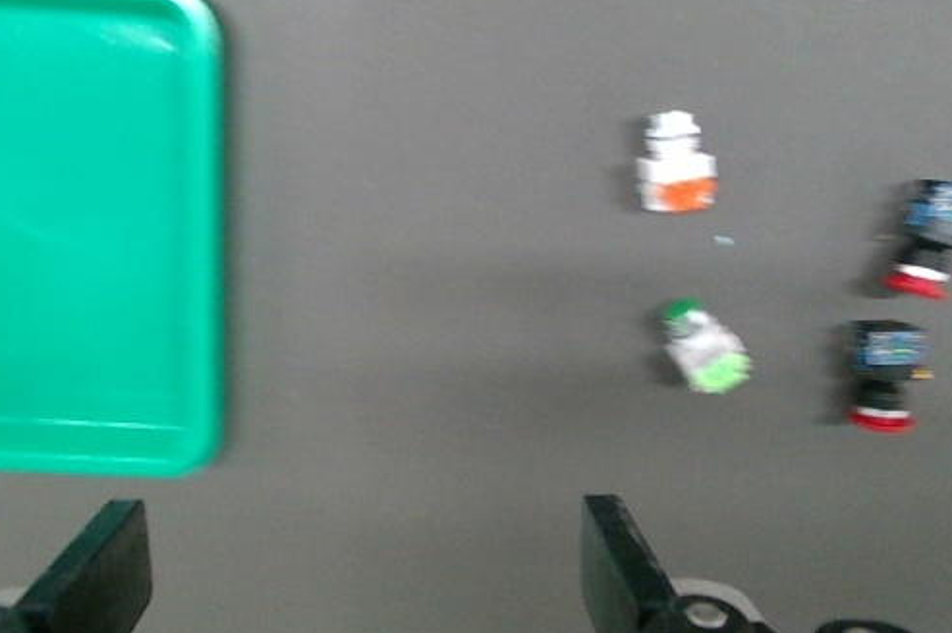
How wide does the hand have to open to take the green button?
4.3 centimetres
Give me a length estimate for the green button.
7.3 centimetres
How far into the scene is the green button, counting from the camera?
50.9 centimetres
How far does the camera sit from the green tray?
48.0 centimetres
